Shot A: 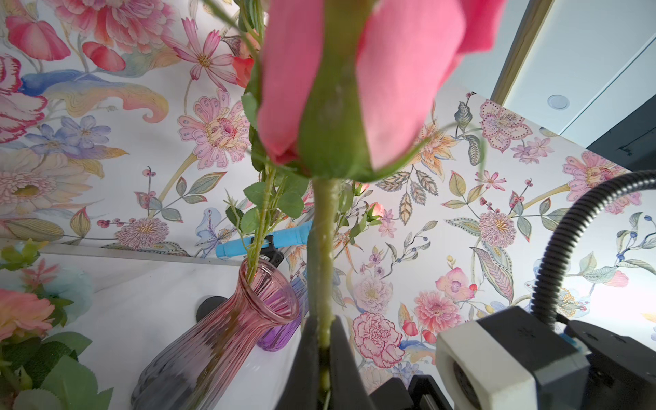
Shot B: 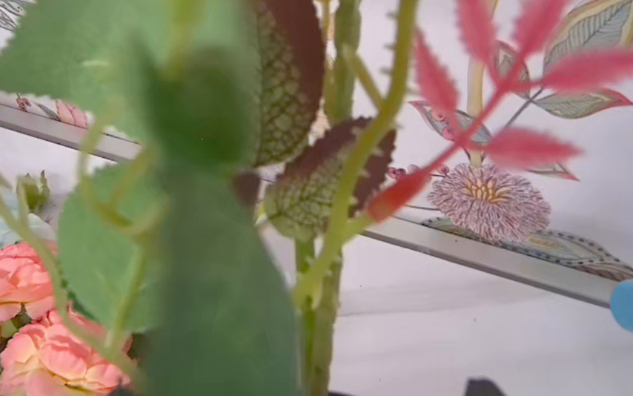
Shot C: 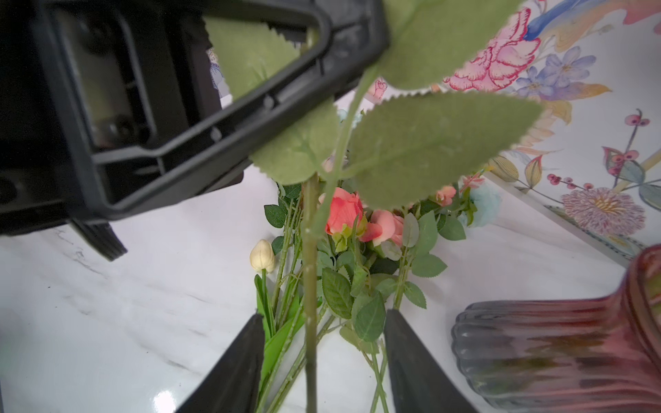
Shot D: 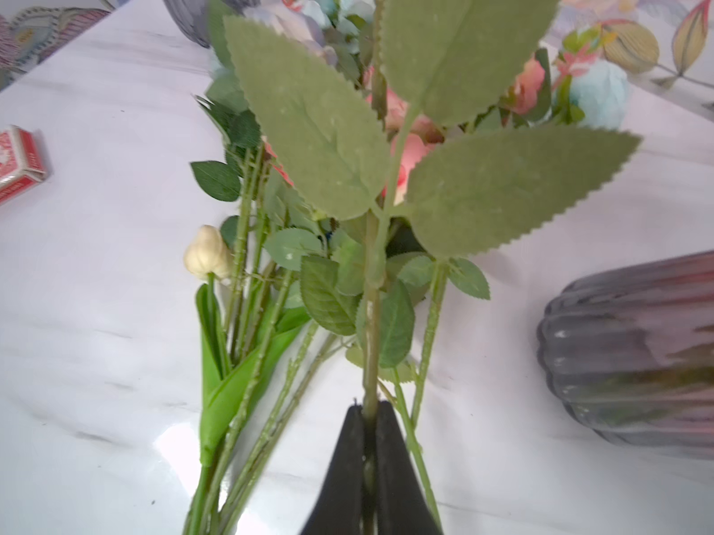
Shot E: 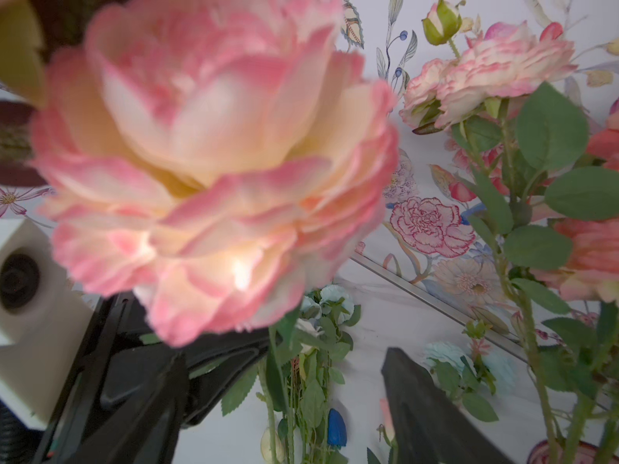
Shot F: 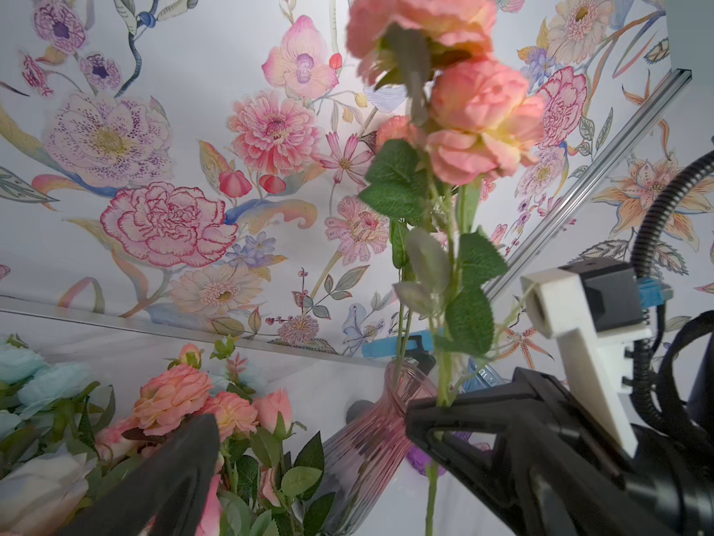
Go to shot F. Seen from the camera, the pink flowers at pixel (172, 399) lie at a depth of 28.7 cm.
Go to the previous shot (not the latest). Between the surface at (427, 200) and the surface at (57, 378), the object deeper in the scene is the surface at (427, 200).
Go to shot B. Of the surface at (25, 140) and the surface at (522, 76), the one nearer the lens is the surface at (522, 76).
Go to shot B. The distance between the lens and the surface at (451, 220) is 43.5 cm.
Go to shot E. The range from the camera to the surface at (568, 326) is 20.4 cm.
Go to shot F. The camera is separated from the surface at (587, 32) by 52.7 cm.
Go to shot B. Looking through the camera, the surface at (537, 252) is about 42.5 cm away.
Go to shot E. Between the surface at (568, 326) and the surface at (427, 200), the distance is 33.1 cm.
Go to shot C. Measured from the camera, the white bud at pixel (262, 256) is 31.9 cm away.
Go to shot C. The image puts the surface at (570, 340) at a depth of 17.2 cm.
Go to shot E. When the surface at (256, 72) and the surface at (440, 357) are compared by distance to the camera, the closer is the surface at (256, 72).
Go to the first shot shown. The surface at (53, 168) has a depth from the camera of 31.9 cm.
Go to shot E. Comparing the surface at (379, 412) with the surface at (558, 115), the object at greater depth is the surface at (379, 412).
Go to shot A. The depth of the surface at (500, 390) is 8.6 cm.
